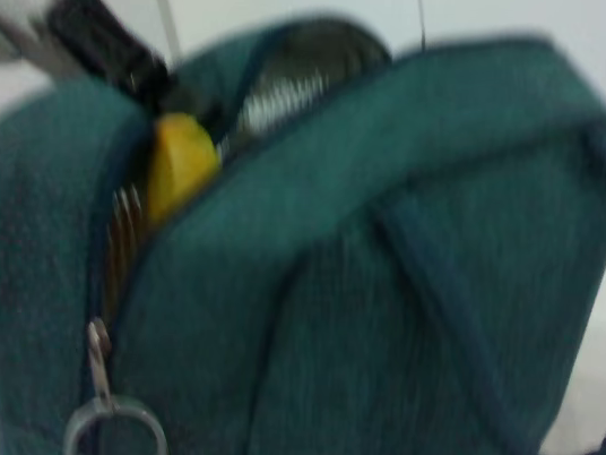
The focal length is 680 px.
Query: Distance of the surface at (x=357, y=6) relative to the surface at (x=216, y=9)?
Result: My estimate is 38.2 cm.
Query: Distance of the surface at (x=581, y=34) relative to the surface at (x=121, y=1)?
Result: My estimate is 98.9 cm.
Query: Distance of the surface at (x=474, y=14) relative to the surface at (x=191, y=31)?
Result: My estimate is 67.9 cm.
